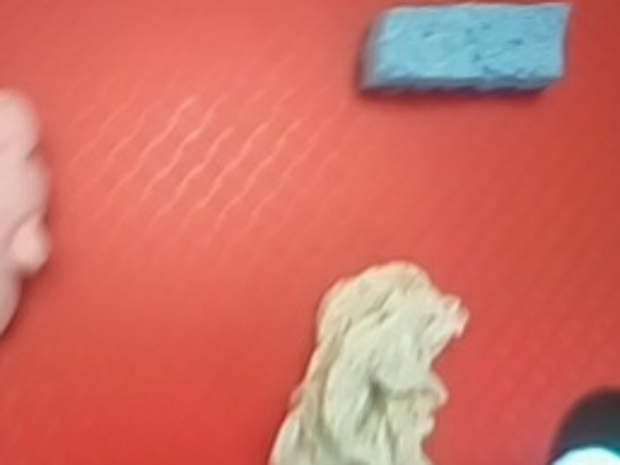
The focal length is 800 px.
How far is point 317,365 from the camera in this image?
25.4cm

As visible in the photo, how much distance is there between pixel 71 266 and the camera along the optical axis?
25.9cm

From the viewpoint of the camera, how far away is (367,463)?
0.242m

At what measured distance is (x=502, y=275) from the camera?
28.1 cm

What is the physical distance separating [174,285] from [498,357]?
0.113 meters

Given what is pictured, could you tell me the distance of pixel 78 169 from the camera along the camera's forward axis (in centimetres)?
26.2

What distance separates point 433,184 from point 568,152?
0.169 ft

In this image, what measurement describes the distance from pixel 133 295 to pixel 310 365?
0.204 feet

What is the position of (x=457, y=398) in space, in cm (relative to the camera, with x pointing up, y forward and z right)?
(-5.7, 27.4, 5.0)

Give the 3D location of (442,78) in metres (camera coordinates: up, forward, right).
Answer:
(0.051, 0.264, 0.044)

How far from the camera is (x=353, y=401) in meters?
0.239

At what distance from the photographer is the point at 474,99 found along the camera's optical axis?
0.285 metres

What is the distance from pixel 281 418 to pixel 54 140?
12.0 centimetres

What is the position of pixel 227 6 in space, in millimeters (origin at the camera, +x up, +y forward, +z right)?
(79, 276, -28)

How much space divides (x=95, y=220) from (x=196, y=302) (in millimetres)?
43

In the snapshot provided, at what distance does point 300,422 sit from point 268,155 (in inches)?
3.53

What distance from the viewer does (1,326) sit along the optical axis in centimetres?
24.5

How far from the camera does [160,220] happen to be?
265 millimetres
